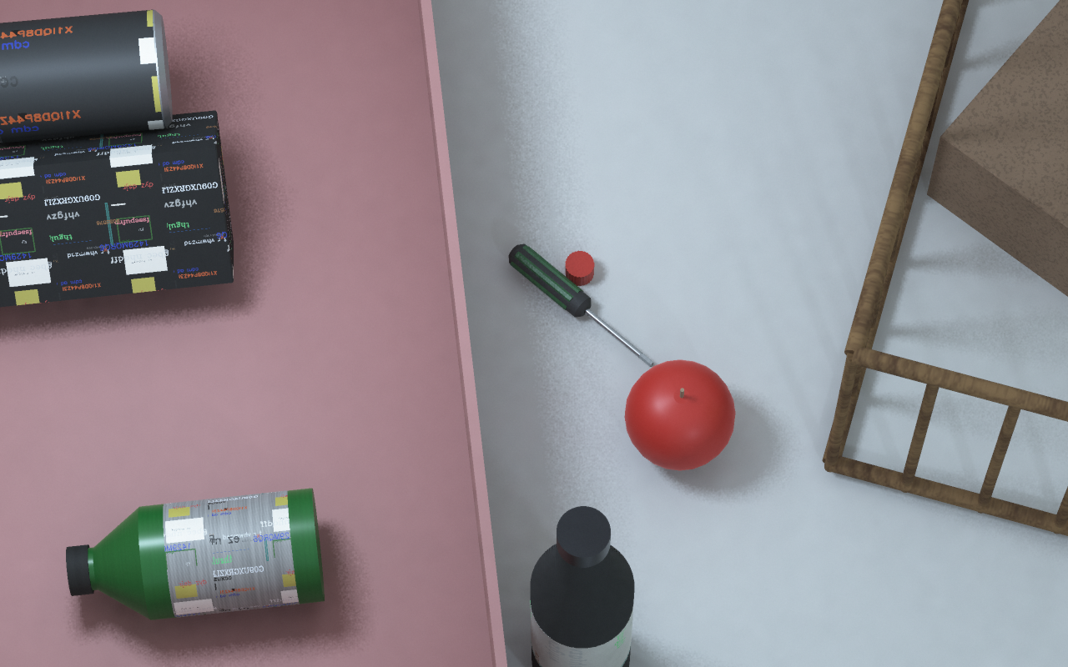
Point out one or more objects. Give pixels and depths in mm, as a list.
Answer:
- cap (579,268): 2178 mm

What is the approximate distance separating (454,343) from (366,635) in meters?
0.201

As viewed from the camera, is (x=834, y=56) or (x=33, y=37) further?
(x=834, y=56)

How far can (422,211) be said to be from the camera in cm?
220.6

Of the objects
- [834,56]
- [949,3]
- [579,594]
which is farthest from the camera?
[834,56]

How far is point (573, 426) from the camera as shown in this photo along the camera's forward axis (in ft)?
7.057

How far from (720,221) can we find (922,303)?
0.140m

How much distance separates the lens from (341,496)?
2130 mm

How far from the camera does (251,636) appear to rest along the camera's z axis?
209.5cm

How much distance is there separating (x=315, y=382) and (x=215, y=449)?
77mm

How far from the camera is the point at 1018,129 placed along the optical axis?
213.4cm

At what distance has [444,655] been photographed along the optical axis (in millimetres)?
2090

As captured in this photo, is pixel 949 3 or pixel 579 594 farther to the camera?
pixel 949 3

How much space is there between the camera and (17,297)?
84.04 inches

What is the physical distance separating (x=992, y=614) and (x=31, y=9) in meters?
0.744

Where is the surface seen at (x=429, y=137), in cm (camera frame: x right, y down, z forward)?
(-6.8, -12.8, 222.7)

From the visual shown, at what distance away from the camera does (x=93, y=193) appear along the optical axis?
2.109m

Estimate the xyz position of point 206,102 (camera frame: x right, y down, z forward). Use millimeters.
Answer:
(-214, -151, 2238)
